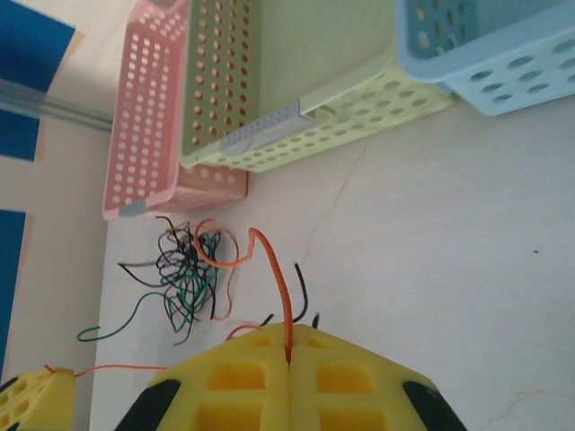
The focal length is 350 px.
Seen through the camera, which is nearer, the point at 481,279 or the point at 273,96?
the point at 481,279

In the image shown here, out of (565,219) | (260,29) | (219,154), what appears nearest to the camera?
(565,219)

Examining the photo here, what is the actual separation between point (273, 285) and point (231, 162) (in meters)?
0.114

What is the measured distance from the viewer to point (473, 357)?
18.6 cm

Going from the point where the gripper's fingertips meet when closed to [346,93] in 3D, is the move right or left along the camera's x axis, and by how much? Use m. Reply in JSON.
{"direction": "right", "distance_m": 0.029}

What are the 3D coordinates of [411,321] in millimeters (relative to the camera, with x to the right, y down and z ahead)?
(77, 64, 215)

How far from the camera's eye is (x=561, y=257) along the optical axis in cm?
16.5

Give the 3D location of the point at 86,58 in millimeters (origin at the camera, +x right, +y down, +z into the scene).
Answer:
(-356, -281, 626)

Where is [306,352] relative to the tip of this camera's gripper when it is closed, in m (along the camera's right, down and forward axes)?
(0.003, -0.005, -0.019)

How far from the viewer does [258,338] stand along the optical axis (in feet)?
0.268

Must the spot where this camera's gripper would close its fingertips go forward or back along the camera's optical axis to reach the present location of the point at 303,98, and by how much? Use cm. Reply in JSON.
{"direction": "forward", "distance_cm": 9.8}

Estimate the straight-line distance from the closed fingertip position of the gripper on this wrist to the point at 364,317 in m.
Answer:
0.159

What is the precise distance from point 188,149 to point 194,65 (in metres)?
0.081

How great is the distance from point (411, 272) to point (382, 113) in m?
0.100

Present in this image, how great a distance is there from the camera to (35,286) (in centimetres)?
68.9

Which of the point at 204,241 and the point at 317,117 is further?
the point at 204,241

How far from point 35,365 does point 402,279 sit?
0.748 m

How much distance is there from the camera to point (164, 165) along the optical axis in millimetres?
503

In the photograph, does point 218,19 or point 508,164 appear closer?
point 508,164

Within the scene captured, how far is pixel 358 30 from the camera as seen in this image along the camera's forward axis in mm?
275

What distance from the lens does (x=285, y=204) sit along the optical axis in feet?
1.038

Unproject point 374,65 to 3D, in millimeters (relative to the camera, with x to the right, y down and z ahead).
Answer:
(40, -69, 161)

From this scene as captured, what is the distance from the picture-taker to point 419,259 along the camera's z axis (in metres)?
0.217

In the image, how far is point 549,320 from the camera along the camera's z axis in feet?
0.542

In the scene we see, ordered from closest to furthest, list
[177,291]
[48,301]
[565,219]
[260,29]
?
[565,219] → [260,29] → [177,291] → [48,301]

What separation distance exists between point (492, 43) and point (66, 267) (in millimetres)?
826

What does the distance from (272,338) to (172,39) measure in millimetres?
550
